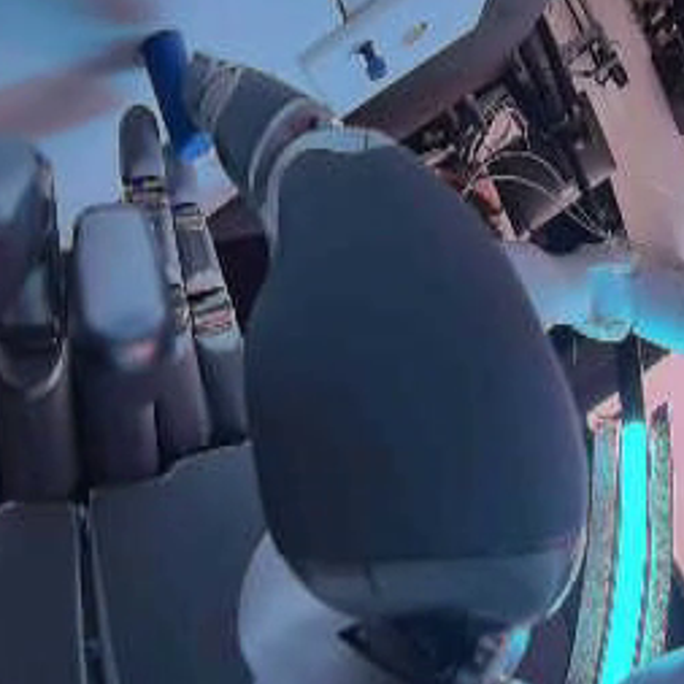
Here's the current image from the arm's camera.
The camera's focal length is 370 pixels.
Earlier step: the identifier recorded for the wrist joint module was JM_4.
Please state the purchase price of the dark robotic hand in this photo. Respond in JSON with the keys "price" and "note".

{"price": null, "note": "The purchase price cannot be determined from the photo."}

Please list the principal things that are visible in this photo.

The view contains a dark robotic hand, blue objects, a pale surface, thin wires among dark equipment, and a bright cyan strip.

Checking: how far is the peg at column 166, row 82 from my camera right now?

Approximately 0.097 m.

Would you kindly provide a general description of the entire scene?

The photo is a close view of a dark robotic hand with jointed fingers, and a large, smooth, dark segment occupies the centre. A blue object is near the fingertips, and a pale surface with a smaller blue item lies beyond. Cluttered equipment with thin wires appears in the background, and a bright cyan strip is visible on the right.

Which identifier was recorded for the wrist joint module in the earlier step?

The identifier recorded for the wrist joint module was JM_4.

Between the peg at column 166, row 82 and the surface at column 117, row 14, how far is it?

Approximately 0.027 m.

Ranking the surface at column 531, row 66 and the surface at column 168, row 104 by distance from the camera, which comes out farther?

The surface at column 531, row 66.

Q: distance between the surface at column 531, row 66 and the surface at column 55, row 82?

Approximately 0.757 m.

